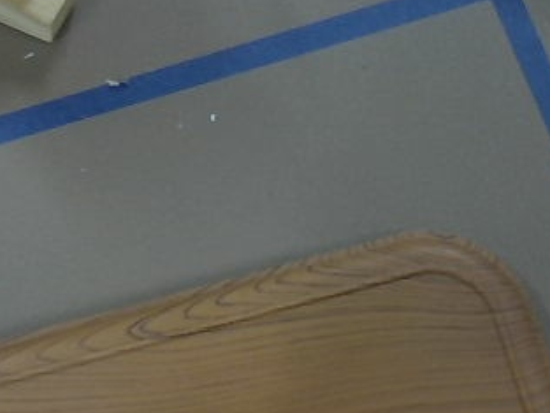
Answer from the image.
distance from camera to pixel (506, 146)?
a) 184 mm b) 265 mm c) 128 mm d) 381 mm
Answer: b)
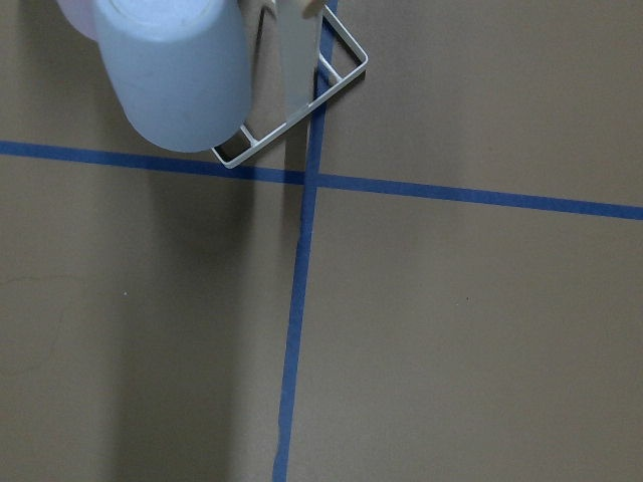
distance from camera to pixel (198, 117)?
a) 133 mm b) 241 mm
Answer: b)
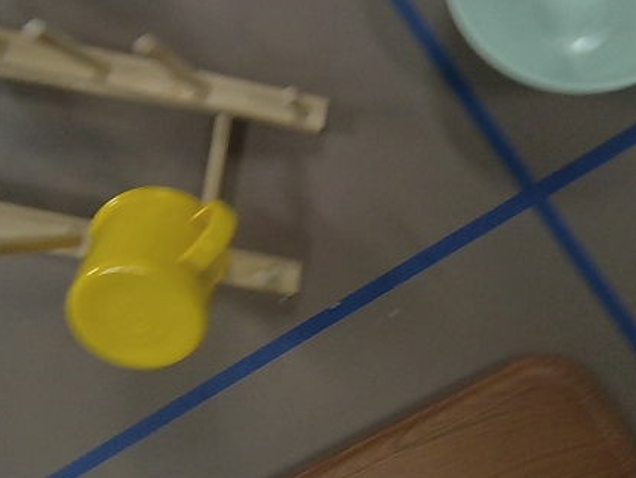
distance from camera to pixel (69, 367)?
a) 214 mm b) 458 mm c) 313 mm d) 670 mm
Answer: b)
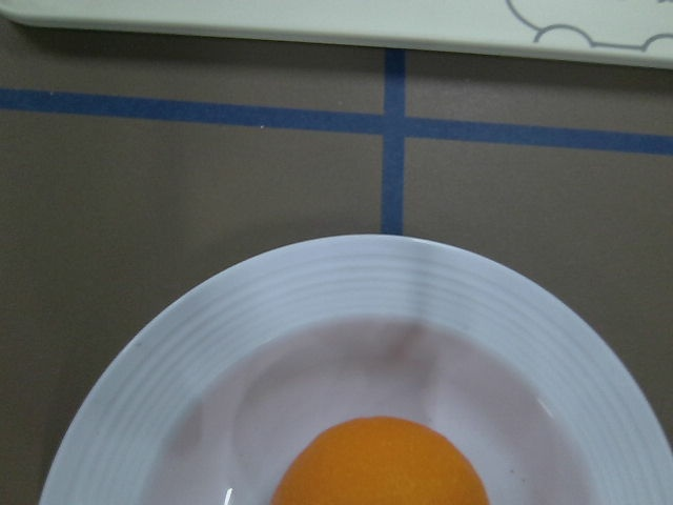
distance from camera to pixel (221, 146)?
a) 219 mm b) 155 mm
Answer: a)
